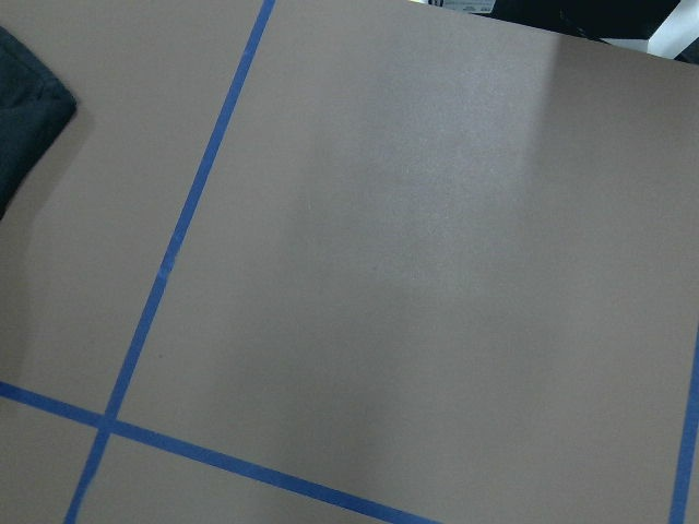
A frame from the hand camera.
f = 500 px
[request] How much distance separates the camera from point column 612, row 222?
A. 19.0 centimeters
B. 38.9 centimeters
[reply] B
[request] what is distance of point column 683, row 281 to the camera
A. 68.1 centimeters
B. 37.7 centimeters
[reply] B
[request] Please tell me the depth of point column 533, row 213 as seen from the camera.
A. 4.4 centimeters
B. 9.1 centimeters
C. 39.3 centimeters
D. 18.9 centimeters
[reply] C
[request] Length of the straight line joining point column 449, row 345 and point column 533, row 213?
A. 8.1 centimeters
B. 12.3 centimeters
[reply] B
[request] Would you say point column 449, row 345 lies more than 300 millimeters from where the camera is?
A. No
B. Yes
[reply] B
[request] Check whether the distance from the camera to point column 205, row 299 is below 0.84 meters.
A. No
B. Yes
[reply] B
